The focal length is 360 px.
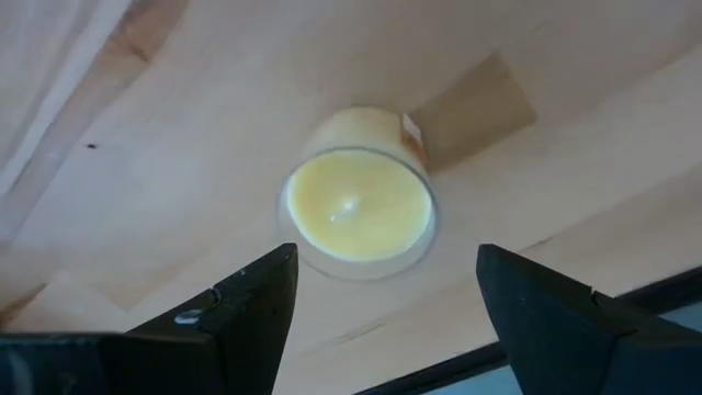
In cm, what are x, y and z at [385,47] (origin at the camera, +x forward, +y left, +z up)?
(12.2, -1.1, 5.2)

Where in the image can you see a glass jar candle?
[357, 209]

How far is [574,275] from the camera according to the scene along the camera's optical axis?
0.164m

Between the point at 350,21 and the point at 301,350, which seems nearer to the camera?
the point at 350,21

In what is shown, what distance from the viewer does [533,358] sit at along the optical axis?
0.250 feet

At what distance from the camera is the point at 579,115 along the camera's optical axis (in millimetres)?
126

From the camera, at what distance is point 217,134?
5.79 inches

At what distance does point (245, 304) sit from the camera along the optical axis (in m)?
0.069

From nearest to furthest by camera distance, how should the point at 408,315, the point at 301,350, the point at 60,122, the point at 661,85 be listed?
the point at 661,85, the point at 60,122, the point at 408,315, the point at 301,350

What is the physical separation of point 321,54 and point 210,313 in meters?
0.096

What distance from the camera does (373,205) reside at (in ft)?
0.389

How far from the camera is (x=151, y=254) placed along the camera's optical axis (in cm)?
18.9

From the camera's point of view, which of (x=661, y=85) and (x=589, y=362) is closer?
(x=589, y=362)

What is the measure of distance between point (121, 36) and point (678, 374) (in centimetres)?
17.5

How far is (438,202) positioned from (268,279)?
92 millimetres

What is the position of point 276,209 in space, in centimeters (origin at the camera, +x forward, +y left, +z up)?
(16.3, 3.5, -0.4)

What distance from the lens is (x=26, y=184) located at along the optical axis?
0.571 ft

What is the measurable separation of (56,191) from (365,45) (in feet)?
0.548
